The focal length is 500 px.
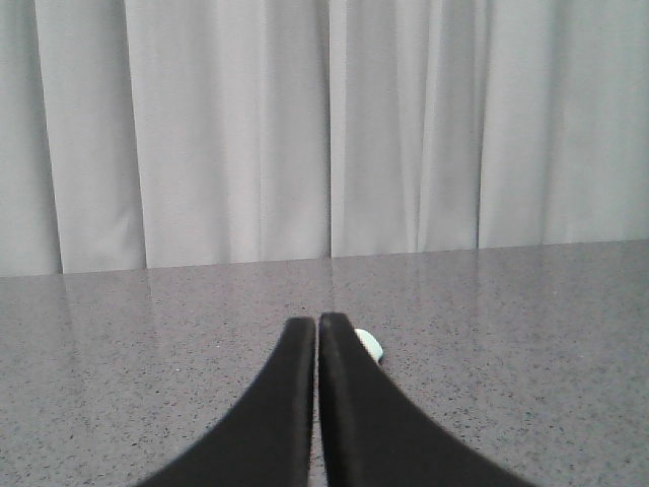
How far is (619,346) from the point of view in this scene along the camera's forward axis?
17.74 inches

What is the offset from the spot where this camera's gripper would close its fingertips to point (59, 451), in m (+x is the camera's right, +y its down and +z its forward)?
(-0.172, 0.124, 0.217)

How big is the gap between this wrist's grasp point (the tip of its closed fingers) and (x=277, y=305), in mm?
463

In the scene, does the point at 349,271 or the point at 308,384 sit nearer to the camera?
the point at 308,384

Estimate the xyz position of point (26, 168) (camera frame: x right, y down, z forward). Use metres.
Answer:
(-0.405, -0.075, 0.708)

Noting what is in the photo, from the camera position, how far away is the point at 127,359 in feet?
1.517

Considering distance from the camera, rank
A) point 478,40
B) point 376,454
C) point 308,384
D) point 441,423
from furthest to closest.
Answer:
point 478,40, point 441,423, point 308,384, point 376,454

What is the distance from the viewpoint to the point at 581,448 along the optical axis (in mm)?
320

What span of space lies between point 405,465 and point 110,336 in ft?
1.679

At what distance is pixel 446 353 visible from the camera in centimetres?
44.9

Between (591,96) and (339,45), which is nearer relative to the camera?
(339,45)

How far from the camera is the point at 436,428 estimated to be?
7.2 cm

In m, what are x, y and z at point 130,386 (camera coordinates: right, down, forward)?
(-0.153, 0.136, 0.417)

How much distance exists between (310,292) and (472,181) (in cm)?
32.8

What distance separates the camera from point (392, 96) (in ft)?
2.443

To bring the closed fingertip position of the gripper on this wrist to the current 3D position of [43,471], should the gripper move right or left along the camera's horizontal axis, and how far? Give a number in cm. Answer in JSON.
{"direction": "left", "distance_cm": 17.3}

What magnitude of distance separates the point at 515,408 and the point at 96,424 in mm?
304

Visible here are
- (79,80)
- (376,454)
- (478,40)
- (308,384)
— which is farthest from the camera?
(478,40)

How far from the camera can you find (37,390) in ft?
1.370

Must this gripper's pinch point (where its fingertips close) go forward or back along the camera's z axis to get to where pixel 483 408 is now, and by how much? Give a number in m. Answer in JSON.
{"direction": "forward", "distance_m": 0.246}

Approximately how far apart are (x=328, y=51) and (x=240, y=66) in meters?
0.126

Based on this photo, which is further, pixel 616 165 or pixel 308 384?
pixel 616 165

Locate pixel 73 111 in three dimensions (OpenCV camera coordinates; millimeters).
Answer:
(-331, -152, 690)

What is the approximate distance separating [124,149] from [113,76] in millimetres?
100

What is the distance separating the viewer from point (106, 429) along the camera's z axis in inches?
14.17

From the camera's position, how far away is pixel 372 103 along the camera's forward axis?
73.2 centimetres

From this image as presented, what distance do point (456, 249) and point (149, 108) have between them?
501mm
